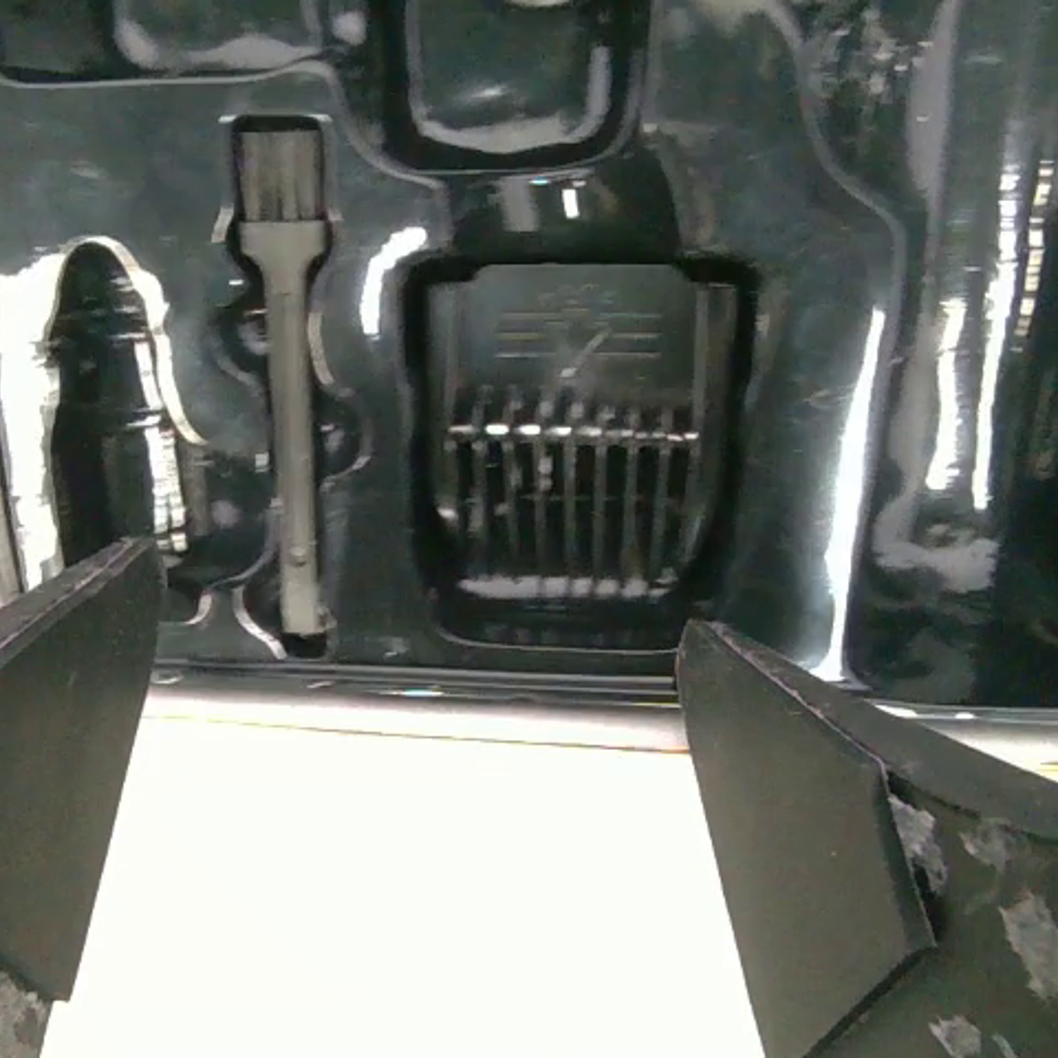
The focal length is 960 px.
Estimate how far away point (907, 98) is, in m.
0.168
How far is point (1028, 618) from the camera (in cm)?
19.2
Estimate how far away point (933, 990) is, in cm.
7.7
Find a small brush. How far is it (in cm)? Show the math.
Position in the image: (276, 153)
Edges: (280, 127), (295, 636)
Apparent span = sqrt((295 - 280)^2 + (636 - 127)^2) = 509 px
Actual span ≈ 10.6 cm
Distance from the camera = focal length * actual span / apparent span = 960 * 10.6 / 509 = 20.0 cm
